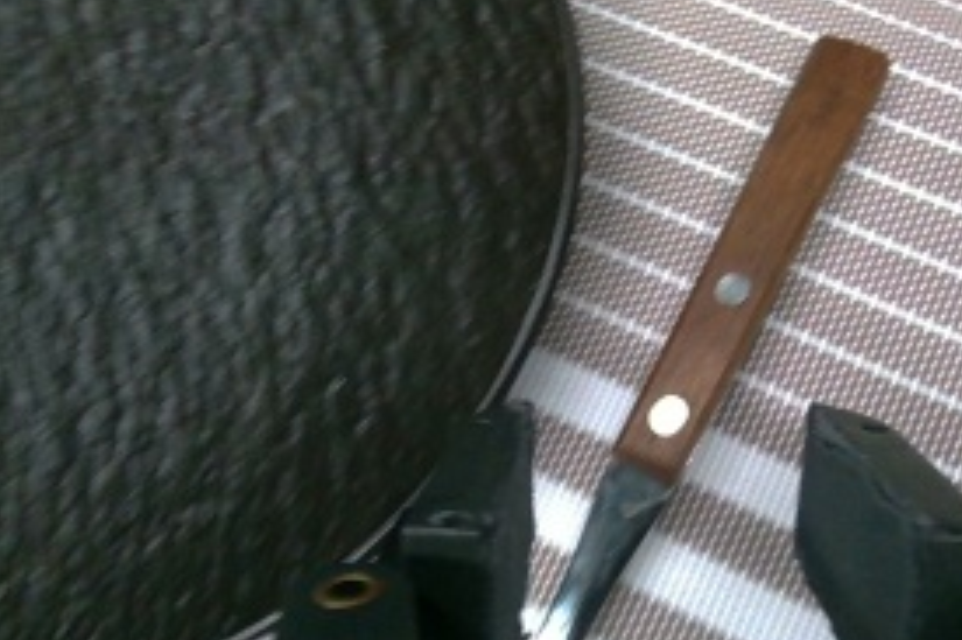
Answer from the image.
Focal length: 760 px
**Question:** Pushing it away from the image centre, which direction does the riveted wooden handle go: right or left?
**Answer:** Right

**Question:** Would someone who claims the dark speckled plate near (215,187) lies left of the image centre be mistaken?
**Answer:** No

